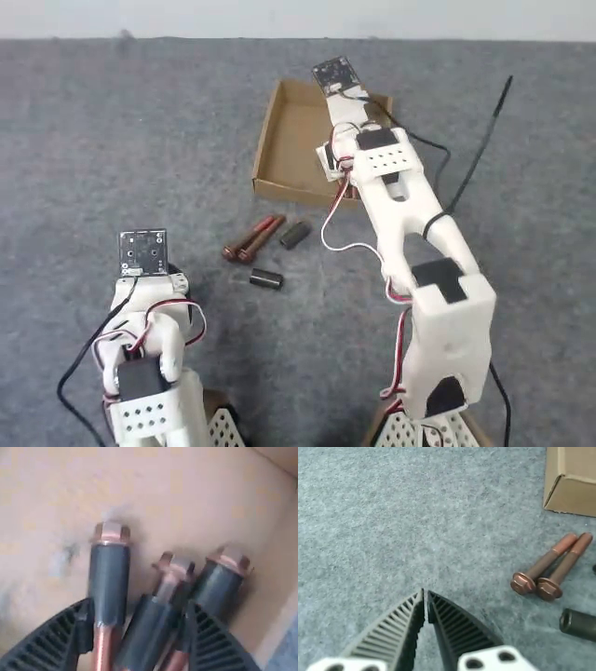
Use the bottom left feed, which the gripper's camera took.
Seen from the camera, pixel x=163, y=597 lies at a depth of 15 centimetres.
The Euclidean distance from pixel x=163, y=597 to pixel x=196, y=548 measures 3 centimetres.
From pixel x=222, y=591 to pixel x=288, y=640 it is 5 centimetres.
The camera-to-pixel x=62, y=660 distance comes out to 9 centimetres.
